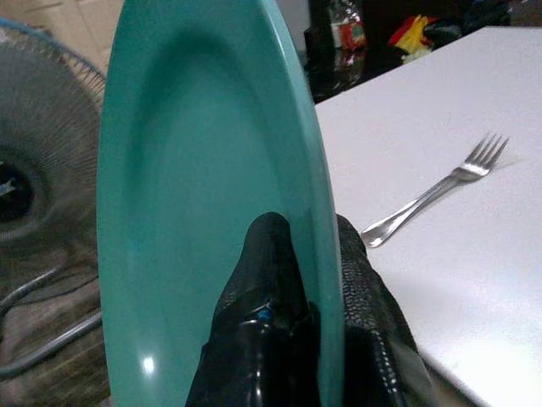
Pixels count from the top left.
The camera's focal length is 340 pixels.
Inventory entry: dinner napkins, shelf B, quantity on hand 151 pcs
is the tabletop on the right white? Yes, the tabletop on the right is white.
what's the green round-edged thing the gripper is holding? It looks like a green plate held up on its edge.
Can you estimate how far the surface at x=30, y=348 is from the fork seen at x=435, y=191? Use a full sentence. The straight-line distance between the fork seen at x=435, y=191 and the surface at x=30, y=348 is 714mm.
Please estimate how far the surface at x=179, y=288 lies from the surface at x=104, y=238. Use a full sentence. Measured point to point, the surface at x=179, y=288 and the surface at x=104, y=238 are 68mm apart.
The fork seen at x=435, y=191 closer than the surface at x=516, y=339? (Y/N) N
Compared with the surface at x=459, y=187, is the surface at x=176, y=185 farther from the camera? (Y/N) N
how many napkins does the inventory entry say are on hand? The entry lists 151 pcs on hand.
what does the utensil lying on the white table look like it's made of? Shiny metal, probably stainless steel
